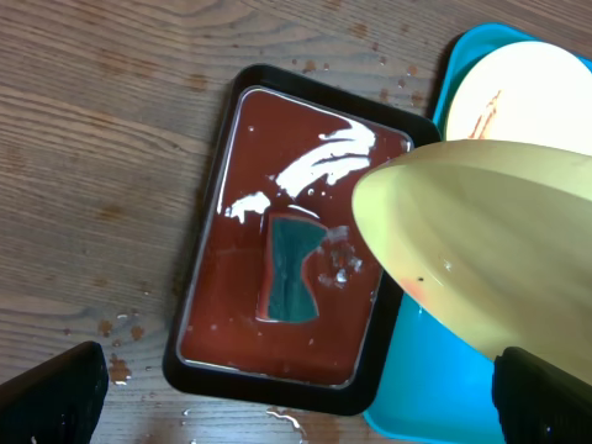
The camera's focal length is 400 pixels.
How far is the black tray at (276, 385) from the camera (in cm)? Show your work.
True span ≈ 28.8 cm
Opposite edges: (264, 403), (340, 90)
Apparent span = √((340 − 264)² + (403 − 90)²) = 322 px
Depth = focal length × true span ÷ apparent span = 400 × 28.8 ÷ 322 = 35.8 cm
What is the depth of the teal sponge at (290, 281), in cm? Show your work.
True span ≈ 9.2 cm
Opposite edges: (286, 321), (297, 216)
Apparent span = √((297 − 286)² + (321 − 216)²) = 106 px
Depth = focal length × true span ÷ apparent span = 400 × 9.2 ÷ 106 = 34.7 cm
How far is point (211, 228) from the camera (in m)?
0.351
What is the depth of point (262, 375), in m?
0.370
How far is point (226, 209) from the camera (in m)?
0.352
